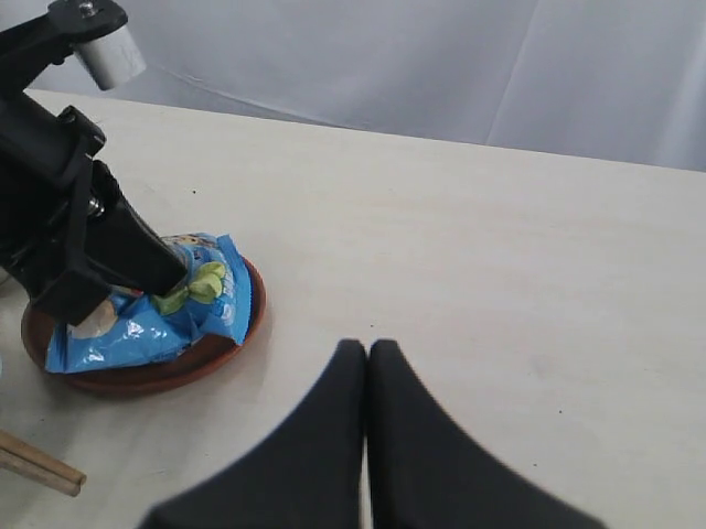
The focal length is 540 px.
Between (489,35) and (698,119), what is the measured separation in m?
0.335

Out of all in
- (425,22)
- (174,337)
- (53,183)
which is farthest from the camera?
(425,22)

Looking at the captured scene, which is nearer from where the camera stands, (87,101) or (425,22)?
(87,101)

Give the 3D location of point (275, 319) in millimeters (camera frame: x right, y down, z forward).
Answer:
(-55, 55, 391)

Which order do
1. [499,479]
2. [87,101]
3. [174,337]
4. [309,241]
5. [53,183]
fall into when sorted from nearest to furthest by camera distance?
[499,479]
[53,183]
[174,337]
[309,241]
[87,101]

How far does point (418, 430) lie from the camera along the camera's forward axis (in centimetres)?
7.9

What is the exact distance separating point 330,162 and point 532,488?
0.554 meters

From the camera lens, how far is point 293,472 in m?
0.066

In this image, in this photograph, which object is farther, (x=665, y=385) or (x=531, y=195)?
(x=531, y=195)

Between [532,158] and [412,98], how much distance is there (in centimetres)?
29.5

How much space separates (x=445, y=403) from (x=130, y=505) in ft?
0.600

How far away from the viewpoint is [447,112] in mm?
891

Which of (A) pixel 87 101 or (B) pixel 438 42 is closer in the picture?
(A) pixel 87 101

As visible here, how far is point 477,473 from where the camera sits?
2.67 inches

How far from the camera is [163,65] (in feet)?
2.932

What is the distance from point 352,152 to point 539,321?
30.9 centimetres

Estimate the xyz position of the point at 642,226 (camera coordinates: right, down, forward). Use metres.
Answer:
(0.284, -0.016, 0.536)

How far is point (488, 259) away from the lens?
0.470 m

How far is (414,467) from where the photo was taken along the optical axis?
0.225ft

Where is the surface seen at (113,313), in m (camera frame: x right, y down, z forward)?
(-0.130, 0.038, 0.298)

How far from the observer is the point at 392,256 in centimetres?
46.5

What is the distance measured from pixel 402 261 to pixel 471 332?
9.3 cm

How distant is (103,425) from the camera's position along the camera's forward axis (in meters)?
0.309
